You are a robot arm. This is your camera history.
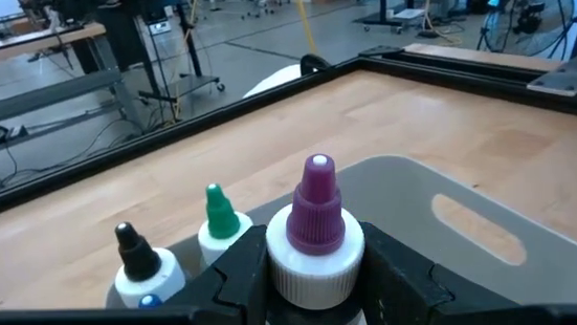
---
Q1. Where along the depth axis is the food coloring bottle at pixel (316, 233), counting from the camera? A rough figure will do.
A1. 0.09 m

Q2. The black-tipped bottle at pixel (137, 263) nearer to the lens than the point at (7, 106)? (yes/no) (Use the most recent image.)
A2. Yes

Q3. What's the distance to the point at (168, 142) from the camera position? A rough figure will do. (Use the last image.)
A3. 0.49 m

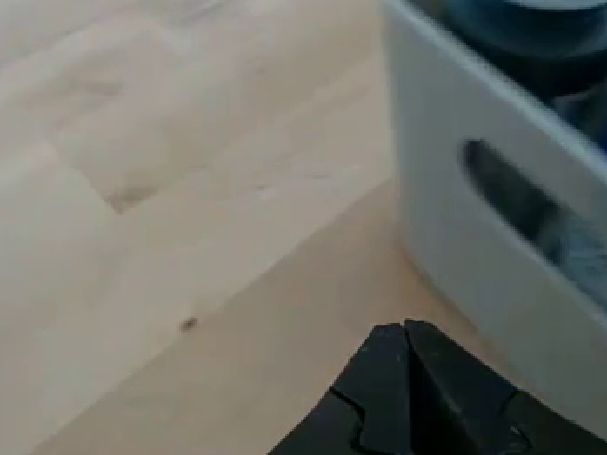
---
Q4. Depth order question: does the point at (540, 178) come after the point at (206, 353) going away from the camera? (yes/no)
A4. No

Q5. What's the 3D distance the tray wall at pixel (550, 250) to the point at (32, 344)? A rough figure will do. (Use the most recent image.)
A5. 0.13 m

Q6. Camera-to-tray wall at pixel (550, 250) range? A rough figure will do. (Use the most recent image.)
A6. 0.11 m

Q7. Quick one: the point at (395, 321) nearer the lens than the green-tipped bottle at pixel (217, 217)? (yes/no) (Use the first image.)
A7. Yes

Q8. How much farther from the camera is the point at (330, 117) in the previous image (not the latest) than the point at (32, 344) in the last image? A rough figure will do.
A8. 0.33 m

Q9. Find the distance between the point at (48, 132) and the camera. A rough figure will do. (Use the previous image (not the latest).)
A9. 2.66 m

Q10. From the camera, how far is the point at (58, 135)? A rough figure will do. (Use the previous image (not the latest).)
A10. 2.82 m

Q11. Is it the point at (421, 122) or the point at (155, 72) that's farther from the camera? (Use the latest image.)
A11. The point at (155, 72)

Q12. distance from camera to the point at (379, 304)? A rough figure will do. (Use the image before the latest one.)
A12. 0.08 m

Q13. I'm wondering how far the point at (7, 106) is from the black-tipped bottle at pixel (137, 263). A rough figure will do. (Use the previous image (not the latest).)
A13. 2.75 m

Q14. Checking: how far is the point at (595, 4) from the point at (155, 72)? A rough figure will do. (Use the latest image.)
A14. 0.17 m

